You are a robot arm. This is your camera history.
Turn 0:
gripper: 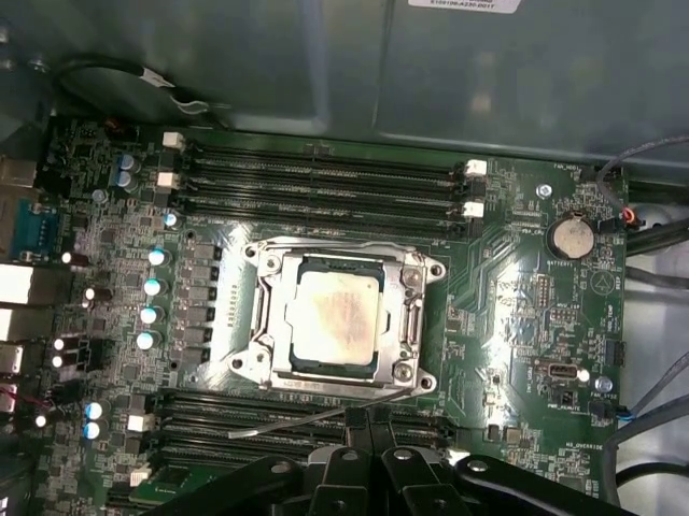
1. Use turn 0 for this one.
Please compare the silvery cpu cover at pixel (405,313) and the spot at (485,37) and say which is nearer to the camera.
The spot at (485,37).
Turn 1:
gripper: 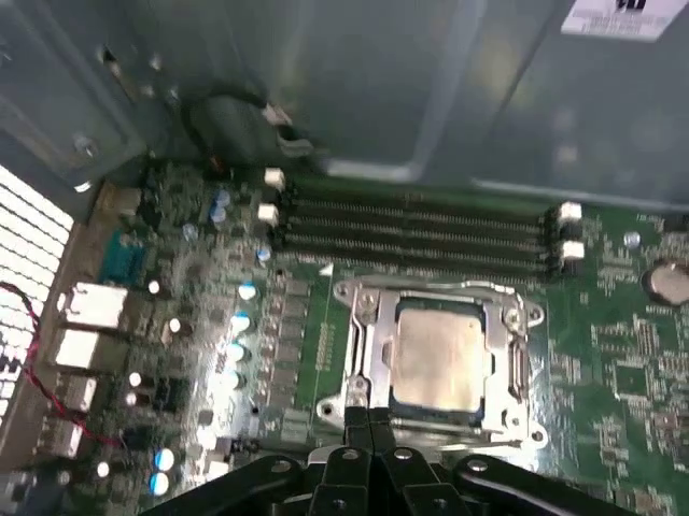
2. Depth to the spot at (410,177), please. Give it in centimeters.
22.6cm.
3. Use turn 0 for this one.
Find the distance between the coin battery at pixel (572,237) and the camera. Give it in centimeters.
21.0cm.
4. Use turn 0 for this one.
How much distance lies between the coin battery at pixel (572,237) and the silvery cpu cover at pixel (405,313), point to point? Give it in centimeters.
9.1cm.
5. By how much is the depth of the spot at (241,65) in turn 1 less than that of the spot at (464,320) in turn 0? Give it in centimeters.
4.5cm.
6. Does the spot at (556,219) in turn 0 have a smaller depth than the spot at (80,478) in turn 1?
No.
